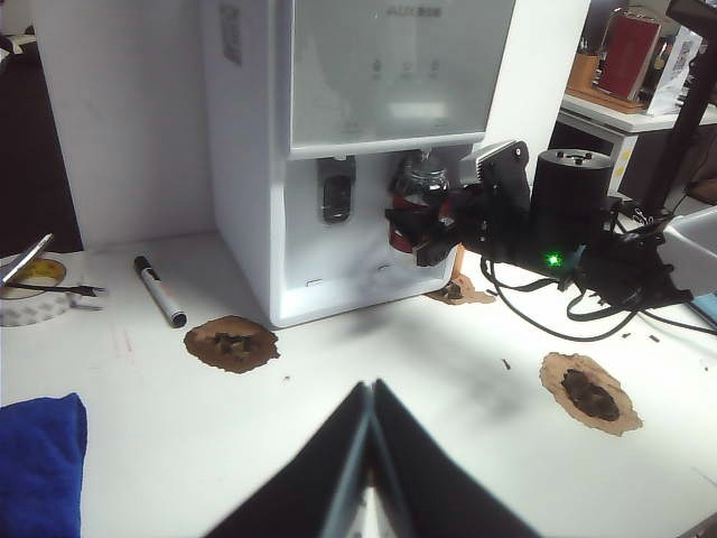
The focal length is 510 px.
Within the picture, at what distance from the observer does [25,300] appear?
1.941 ft

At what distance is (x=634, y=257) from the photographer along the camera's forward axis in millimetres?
420

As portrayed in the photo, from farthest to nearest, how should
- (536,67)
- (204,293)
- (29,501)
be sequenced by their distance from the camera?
(536,67), (204,293), (29,501)

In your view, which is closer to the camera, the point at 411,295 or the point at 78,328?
the point at 78,328

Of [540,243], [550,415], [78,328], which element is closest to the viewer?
[540,243]

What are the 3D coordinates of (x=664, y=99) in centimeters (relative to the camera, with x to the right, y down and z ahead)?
(91.5, -53.0, 157.6)

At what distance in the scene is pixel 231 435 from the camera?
48.0cm

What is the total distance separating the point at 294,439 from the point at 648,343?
45.5 cm

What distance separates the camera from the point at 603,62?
1.611 meters

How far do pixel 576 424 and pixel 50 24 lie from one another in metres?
0.728

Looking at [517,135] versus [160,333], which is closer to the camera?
[160,333]

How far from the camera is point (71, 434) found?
17.36 inches

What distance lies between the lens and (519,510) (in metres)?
0.438

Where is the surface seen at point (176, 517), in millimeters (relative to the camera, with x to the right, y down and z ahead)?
(-155, 199, 412)

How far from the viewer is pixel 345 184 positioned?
20.96 inches

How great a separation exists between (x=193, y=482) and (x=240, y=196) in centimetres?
33.0

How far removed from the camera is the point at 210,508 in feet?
1.378

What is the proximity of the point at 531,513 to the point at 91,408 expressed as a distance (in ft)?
1.377

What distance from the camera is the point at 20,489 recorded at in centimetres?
38.5

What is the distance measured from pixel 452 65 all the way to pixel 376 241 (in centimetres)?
24.4

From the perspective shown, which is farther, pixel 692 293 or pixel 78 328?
pixel 78 328

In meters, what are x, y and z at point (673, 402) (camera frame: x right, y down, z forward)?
(0.332, 0.144, 0.556)

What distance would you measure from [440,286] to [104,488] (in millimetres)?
450
